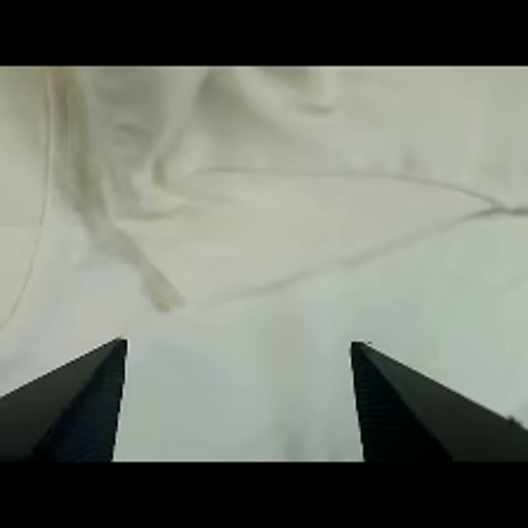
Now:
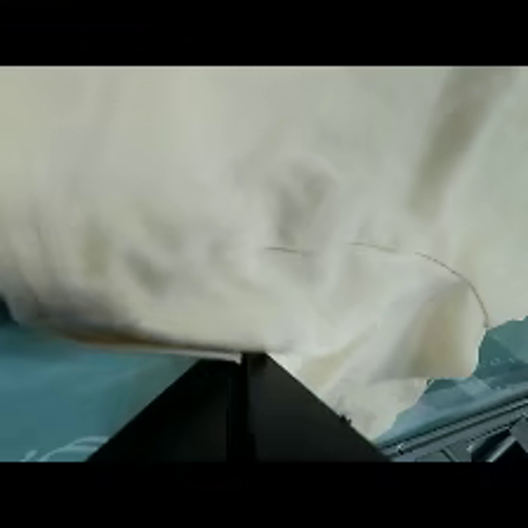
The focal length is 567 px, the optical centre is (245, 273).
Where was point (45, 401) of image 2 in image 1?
out of view
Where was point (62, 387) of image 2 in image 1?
out of view
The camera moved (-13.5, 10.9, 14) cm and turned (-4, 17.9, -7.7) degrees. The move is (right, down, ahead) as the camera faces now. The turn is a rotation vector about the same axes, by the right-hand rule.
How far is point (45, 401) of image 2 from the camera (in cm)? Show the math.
Same point in image 1: out of view, so can't triangulate
Depth by eye ≈ 16.4 cm
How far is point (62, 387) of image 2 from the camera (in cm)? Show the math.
Same point in image 1: out of view, so can't triangulate
Depth by eye ≈ 16.4 cm
